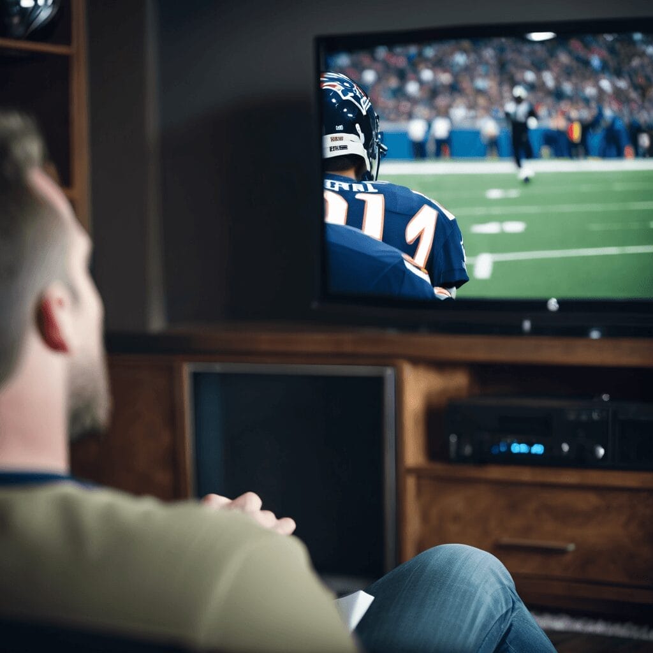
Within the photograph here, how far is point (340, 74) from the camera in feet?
8.53

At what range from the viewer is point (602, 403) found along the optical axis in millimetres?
2355

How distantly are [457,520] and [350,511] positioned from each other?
0.35 metres

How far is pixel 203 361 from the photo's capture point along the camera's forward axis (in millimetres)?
2645

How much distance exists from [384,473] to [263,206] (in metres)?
1.10

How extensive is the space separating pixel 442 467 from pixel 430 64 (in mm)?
1151

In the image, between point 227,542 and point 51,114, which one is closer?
point 227,542

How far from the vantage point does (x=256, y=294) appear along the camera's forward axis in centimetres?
312

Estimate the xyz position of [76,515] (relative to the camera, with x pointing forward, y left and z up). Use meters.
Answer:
(0.56, 0.16, -0.12)

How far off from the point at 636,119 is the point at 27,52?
6.17 feet

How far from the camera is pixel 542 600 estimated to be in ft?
7.97

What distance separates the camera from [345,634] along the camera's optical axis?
0.55 m

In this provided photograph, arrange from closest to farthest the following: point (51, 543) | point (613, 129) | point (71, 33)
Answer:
point (51, 543)
point (613, 129)
point (71, 33)

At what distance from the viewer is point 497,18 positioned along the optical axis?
2.81 meters

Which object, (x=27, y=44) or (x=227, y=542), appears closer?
(x=227, y=542)

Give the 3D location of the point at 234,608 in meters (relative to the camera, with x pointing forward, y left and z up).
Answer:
(0.52, 0.05, -0.17)

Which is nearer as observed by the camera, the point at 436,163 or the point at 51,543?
the point at 51,543

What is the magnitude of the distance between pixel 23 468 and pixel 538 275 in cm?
200

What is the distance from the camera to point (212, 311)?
3.16 meters

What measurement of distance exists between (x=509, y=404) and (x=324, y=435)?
591 millimetres

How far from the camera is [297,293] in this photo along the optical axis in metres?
3.09

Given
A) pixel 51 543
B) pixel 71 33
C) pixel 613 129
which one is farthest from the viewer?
pixel 71 33

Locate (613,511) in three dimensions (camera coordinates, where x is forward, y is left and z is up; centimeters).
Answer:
(232, -76, -49)
